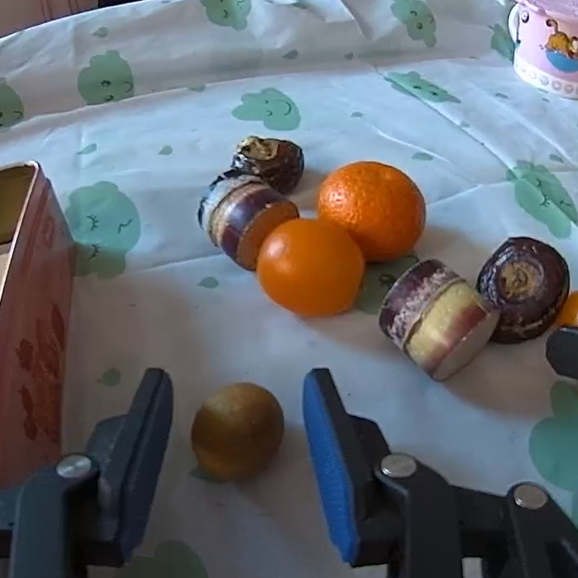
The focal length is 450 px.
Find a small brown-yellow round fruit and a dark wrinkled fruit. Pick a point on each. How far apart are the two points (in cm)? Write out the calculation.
Small brown-yellow round fruit: at (239, 431), depth ≈ 11.7 cm
Dark wrinkled fruit: at (268, 153), depth ≈ 21.6 cm
Offset across the image ≈ 10.2 cm
Depth offset = 21.6 − 11.7 = 9.9 cm
Straight-line distance = √(offset across the image² + depth offset²) = √(10.2² + 9.9²) = 14.2 cm
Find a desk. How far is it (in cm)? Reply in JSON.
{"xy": [396, 75], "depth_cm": 32.9}
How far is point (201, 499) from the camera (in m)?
0.122
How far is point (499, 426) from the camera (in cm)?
12.7
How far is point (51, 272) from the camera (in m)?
0.167
